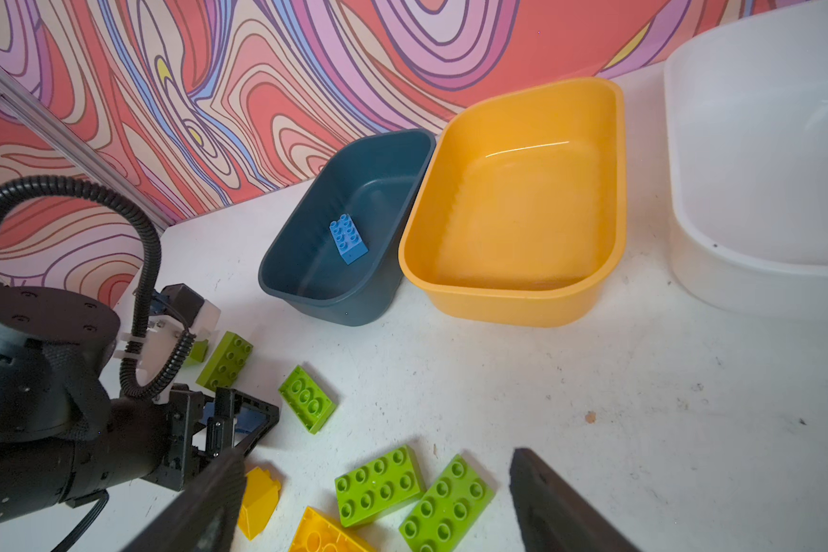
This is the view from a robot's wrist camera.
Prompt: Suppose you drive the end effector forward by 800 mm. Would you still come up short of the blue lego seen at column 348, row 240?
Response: no

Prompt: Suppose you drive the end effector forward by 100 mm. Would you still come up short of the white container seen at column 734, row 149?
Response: yes

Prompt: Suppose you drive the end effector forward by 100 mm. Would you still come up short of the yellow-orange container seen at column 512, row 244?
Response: yes

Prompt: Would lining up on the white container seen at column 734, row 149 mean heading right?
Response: yes

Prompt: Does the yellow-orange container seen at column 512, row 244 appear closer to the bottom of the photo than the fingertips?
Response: no

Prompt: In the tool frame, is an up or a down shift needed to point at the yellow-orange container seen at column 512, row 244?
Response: down

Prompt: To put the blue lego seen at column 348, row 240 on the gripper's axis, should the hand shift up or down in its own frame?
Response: down

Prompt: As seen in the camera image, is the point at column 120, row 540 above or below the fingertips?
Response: below

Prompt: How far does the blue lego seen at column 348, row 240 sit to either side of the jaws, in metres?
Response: 0.026 m to the left

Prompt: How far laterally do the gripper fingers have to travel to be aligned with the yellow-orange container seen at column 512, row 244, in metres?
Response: 0.142 m to the right

